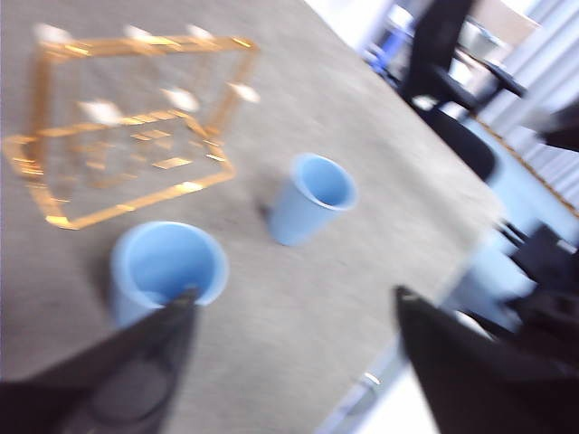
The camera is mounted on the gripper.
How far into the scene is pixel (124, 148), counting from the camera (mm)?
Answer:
~513mm.
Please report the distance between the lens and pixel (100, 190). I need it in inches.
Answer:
~18.3in.
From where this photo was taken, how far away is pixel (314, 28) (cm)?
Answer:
~98.0cm.
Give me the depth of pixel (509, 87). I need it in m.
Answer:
~1.697m.
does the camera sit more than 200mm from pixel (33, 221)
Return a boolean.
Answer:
True
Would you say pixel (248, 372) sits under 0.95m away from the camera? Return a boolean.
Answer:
True
